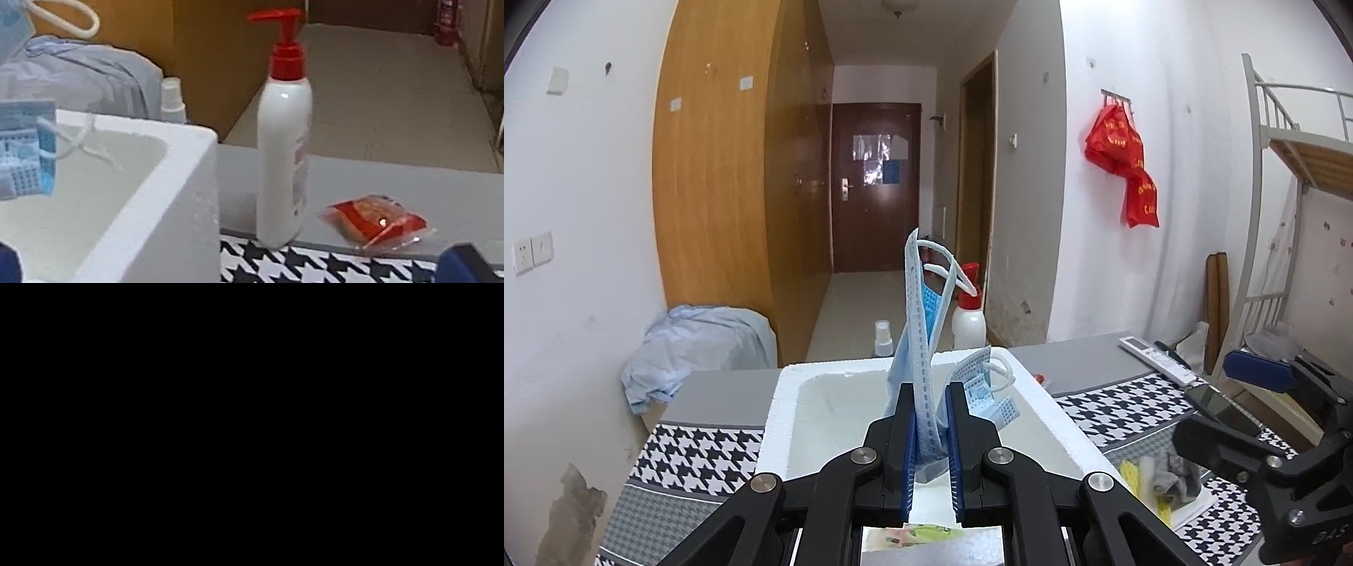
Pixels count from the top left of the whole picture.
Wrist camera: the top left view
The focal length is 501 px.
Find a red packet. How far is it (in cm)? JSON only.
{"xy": [377, 221], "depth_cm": 41.1}
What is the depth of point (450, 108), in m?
2.469
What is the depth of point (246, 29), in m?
2.326
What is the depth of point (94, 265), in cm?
17.3
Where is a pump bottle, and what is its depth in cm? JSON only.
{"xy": [284, 152], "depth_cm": 38.2}
